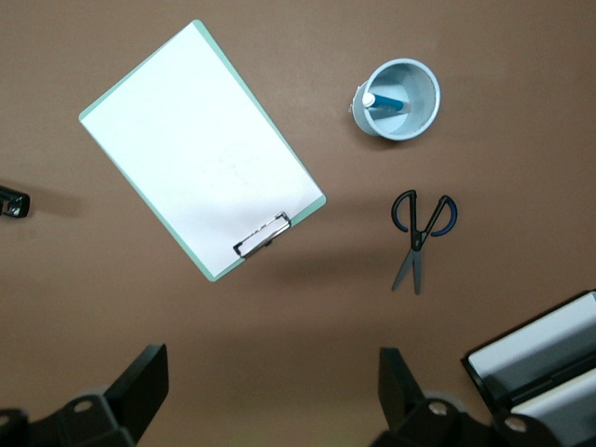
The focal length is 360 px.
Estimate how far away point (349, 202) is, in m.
0.536
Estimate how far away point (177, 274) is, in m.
0.560
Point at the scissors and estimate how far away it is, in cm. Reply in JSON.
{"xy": [419, 237], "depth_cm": 54.4}
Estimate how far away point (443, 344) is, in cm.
58.3
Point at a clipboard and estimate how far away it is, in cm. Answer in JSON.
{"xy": [182, 128], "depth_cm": 51.3}
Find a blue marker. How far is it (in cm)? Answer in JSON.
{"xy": [371, 100], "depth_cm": 39.3}
